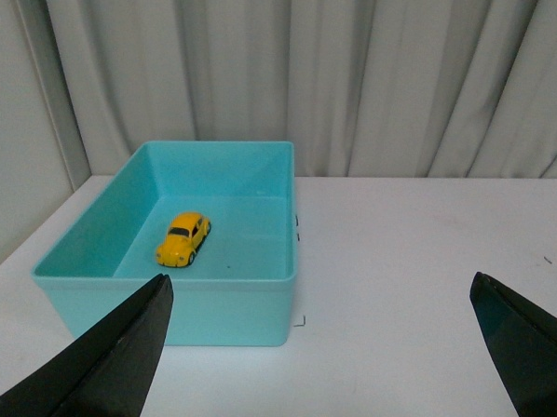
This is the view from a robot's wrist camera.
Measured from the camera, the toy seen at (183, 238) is 474 mm away.
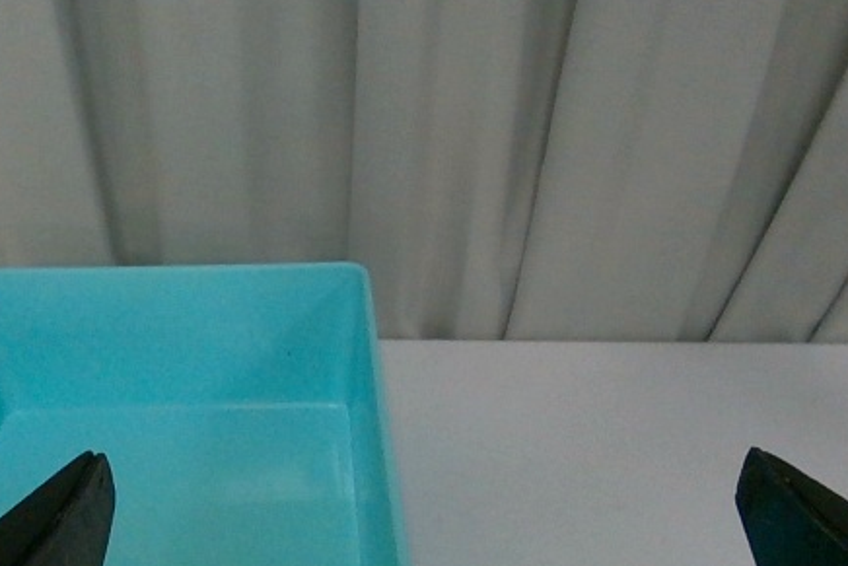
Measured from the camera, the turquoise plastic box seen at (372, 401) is 374 mm away.
